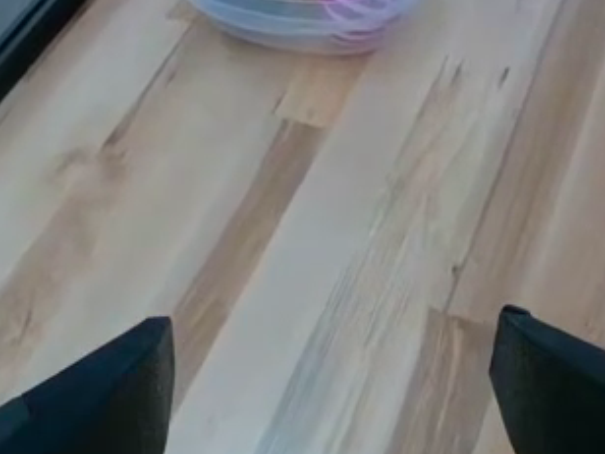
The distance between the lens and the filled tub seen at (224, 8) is 39 centimeters.
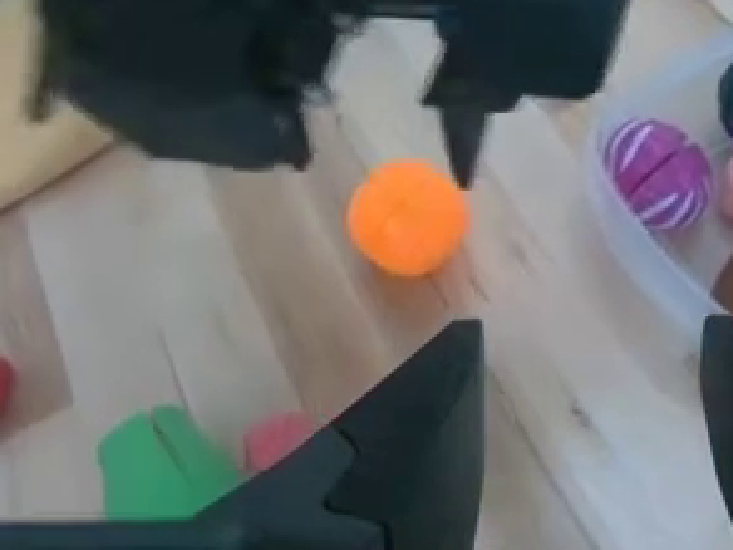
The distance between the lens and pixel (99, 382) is 40 centimeters.
